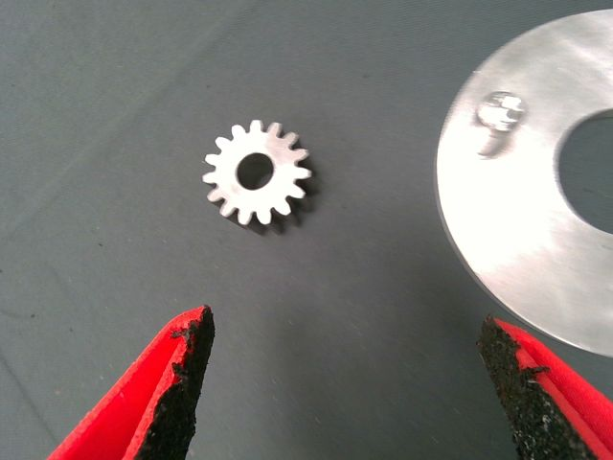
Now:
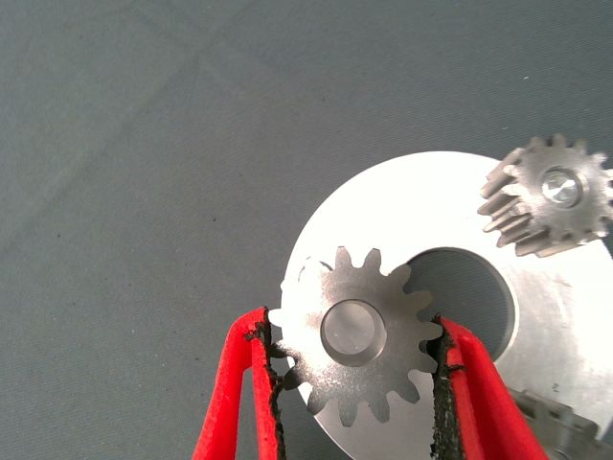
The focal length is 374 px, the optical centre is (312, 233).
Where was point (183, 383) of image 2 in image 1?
[331, 225]
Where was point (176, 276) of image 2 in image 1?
[327, 125]
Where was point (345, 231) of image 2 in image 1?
[511, 85]
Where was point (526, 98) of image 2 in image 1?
out of view
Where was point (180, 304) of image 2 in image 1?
[330, 151]
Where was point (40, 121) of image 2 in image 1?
out of view
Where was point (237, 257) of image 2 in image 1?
[389, 110]
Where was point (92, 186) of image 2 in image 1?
[243, 39]
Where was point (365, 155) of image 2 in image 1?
[530, 17]
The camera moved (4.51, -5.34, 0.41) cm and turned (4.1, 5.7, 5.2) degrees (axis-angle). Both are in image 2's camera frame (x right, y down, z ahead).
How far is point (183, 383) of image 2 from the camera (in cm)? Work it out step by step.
Match in image 1: (331, 225)
Lens distortion: small
With the camera's turn undone = (331, 225) rotated by (-4.1, -5.7, -5.2) degrees = (294, 252)
Disparity in y = 252 - 383 = -131 px
Pixels from centre = 252 - 233 = 19 px
Depth = (focal length × move down - pixels from centre × move ahead) / disparity = (374 × (-5.34) - 19 × 0.41) / (-131) = (-1997.16 - 7.79) / (-131) = -2004.95 / (-131) = 15.3 cm
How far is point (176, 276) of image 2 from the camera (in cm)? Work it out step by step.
Match in image 1: (327, 125)
Lens distortion: small
With the camera's turn undone = (327, 125) rotated by (-4.1, -5.7, -5.2) degrees = (281, 154)
Disparity in y = 154 - 276 = -122 px
Pixels from centre = 154 - 233 = -79 px
Depth = (focal length × move down - pixels from centre × move ahead) / disparity = (374 × (-5.34) - (-79) × 0.41) / (-122) = (-1997.16 - (-32.39)) / (-122) = -1964.77 / (-122) = 16.1 cm
